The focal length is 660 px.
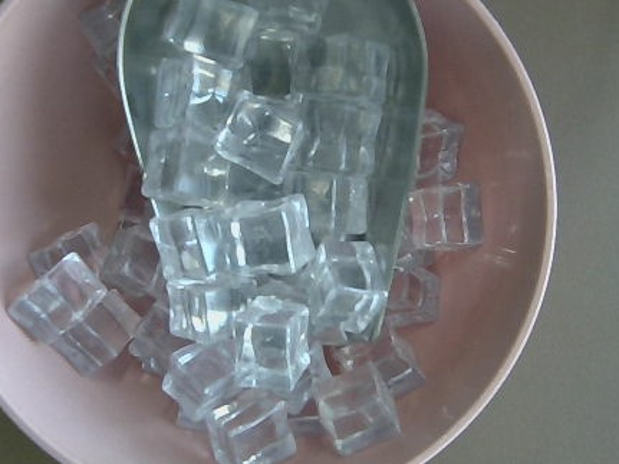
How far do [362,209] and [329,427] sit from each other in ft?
0.258

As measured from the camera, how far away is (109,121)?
0.281 m

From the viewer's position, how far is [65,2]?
226 millimetres

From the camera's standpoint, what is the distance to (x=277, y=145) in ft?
0.706

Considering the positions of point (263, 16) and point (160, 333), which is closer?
point (263, 16)

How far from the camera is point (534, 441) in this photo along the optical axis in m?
0.311

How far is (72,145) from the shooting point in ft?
0.879

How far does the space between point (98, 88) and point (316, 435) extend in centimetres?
16.1

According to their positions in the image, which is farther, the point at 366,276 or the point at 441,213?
the point at 441,213

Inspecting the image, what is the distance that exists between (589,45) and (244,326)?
0.213m

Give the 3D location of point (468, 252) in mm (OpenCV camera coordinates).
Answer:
(62, 8, 260)

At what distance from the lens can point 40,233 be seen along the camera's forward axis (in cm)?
25.9

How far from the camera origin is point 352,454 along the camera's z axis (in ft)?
0.760

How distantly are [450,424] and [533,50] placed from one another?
18.4 cm

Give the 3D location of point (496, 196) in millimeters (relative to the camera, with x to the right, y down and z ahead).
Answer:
(68, -13, 244)

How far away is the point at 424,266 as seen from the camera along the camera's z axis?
0.270 meters

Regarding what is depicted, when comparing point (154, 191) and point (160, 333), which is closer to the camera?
point (154, 191)

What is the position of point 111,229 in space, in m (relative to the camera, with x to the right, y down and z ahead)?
(-0.086, -0.001, 0.284)

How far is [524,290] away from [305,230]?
7.4cm

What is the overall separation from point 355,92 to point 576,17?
6.00 inches

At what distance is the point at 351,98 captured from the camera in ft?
0.717
